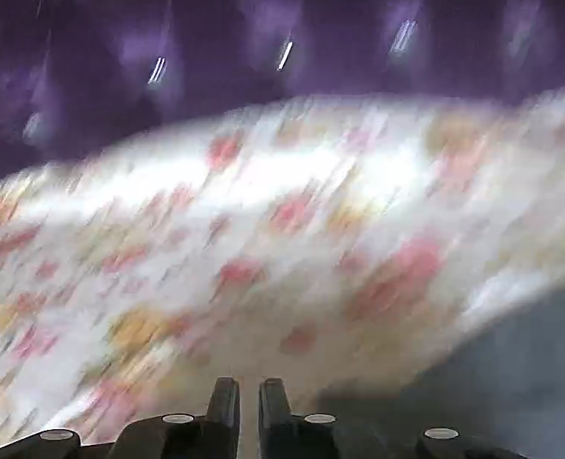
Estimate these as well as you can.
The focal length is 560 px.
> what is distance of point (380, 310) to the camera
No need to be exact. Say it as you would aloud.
Twenty-three centimetres.
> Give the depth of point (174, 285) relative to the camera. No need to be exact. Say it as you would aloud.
Twenty-six centimetres.
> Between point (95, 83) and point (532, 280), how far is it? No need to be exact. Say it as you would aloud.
Thirty-four centimetres.
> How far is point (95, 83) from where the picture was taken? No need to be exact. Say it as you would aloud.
Forty-one centimetres.
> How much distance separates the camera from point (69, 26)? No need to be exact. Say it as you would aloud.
Thirty-nine centimetres.
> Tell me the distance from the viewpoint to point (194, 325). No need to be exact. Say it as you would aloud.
Twenty-four centimetres.
